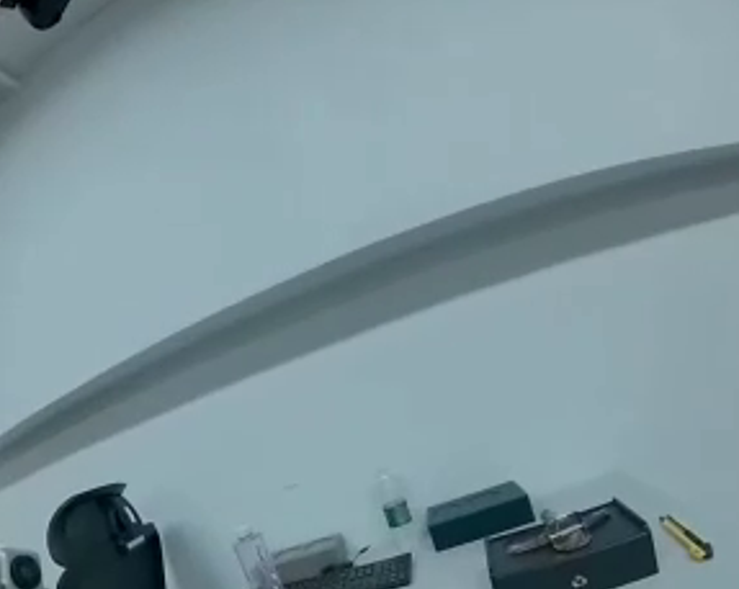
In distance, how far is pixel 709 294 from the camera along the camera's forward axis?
35.49 inches

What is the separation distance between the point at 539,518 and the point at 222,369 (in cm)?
92.6

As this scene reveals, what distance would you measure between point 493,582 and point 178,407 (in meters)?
0.997

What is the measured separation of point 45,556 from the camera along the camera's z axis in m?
1.030

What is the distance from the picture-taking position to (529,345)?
0.944 meters

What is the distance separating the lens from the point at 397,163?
3.150 feet

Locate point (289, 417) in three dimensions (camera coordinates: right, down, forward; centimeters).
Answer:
(-21.9, 32.6, 99.8)

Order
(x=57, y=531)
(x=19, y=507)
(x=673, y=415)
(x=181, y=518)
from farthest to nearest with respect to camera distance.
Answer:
(x=19, y=507), (x=181, y=518), (x=673, y=415), (x=57, y=531)

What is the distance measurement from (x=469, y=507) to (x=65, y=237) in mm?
1442

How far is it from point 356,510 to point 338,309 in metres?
0.543

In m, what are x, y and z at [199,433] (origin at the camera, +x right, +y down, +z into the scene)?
(-0.508, 0.386, 1.034)

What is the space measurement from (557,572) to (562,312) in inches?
26.86

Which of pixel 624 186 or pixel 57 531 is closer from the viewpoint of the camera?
pixel 57 531

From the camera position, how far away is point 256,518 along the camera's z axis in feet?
3.098

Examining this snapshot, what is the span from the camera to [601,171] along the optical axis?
2.930 feet

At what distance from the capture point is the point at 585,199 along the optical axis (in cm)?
100.2

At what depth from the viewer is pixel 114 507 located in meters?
0.774

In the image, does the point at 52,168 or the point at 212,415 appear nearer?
the point at 212,415

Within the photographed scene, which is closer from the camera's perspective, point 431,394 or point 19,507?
point 431,394

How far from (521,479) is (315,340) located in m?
0.654

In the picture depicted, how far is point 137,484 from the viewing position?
40.62 inches

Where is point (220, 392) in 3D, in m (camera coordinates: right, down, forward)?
(-0.433, 0.265, 1.051)

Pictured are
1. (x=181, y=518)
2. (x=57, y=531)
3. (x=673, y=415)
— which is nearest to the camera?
(x=57, y=531)
